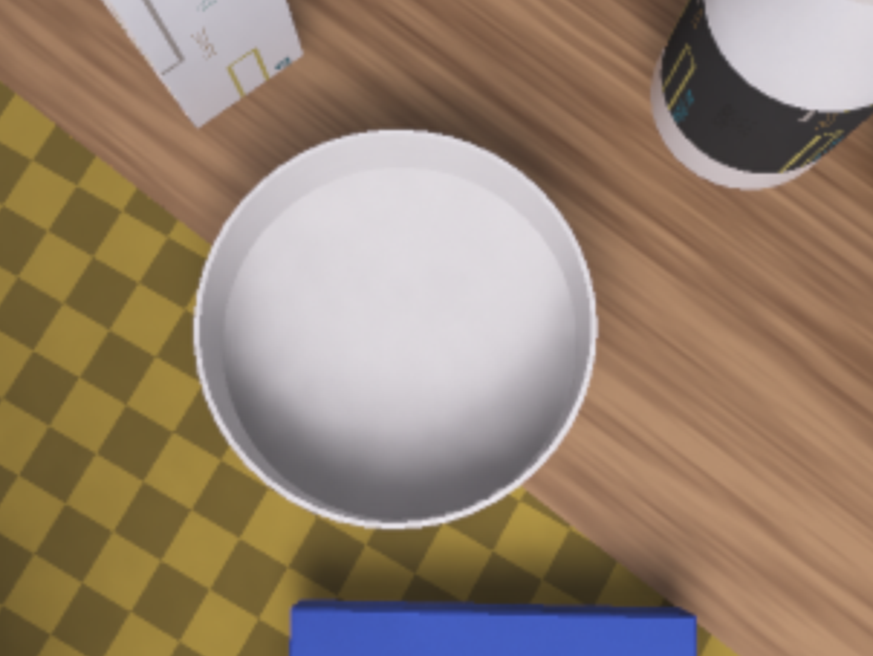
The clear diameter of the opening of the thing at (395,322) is 90 mm.
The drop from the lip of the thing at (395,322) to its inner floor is 28 mm.
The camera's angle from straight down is 8°.
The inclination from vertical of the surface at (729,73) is 0°.
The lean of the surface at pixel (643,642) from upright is 90°.
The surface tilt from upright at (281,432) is 90°.
